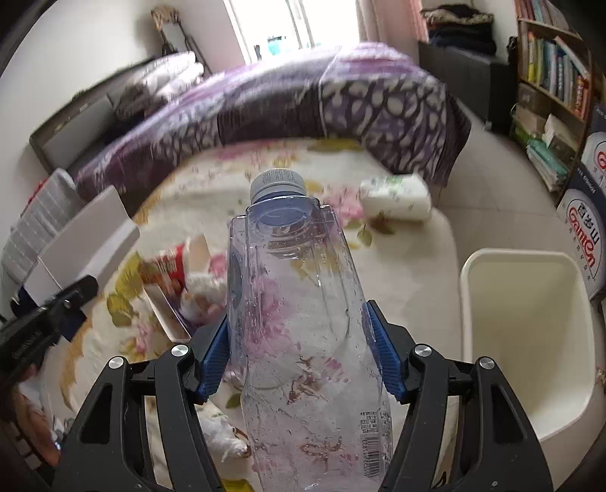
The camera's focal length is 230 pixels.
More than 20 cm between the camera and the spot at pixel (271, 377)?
No.

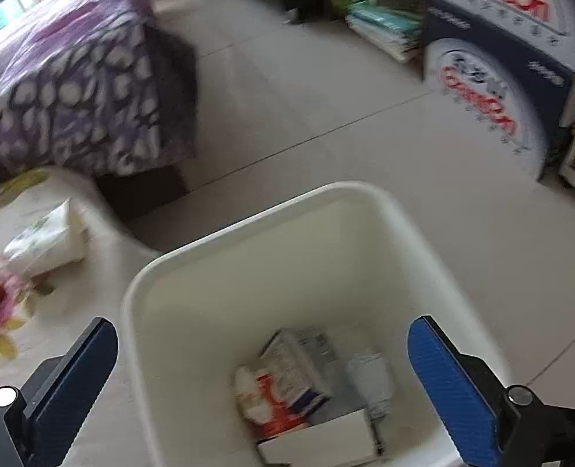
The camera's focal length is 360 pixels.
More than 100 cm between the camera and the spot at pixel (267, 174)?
No.

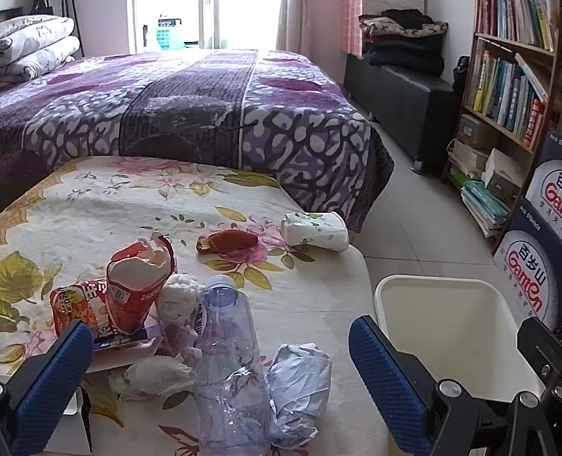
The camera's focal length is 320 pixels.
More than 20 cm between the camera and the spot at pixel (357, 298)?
Yes.

